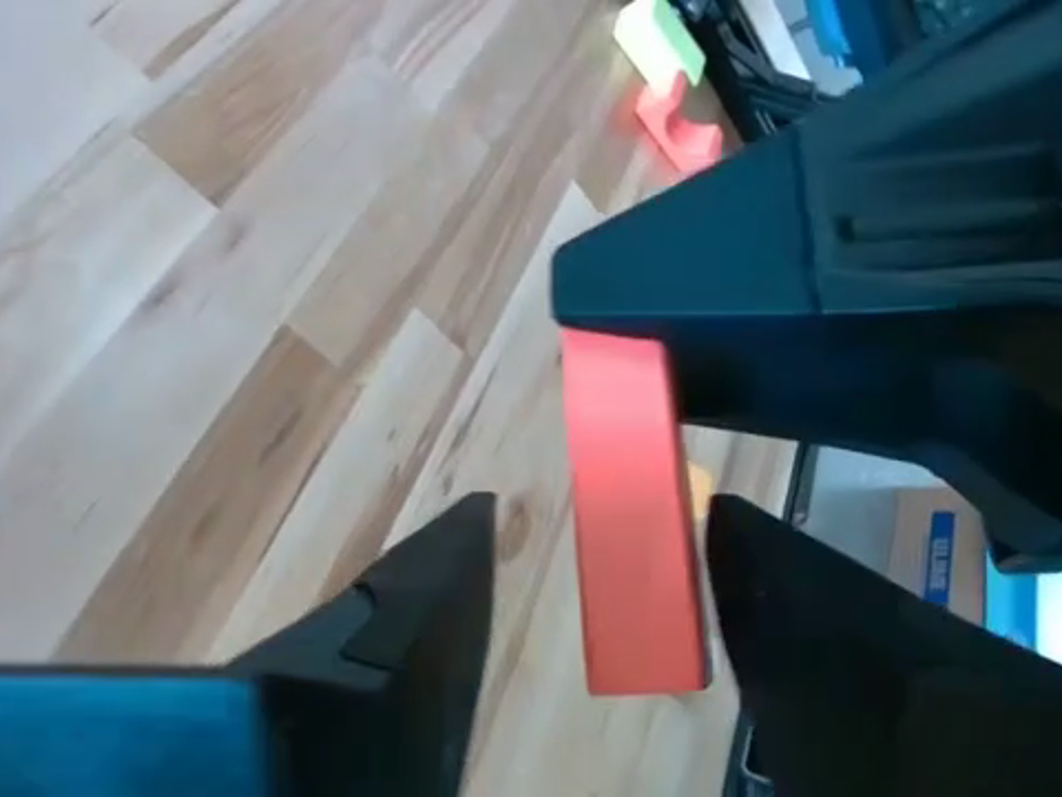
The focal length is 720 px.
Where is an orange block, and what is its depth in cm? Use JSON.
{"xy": [644, 643], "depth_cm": 9.0}
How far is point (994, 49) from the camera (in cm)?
8.4
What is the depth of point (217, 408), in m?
0.265
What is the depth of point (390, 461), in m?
0.317
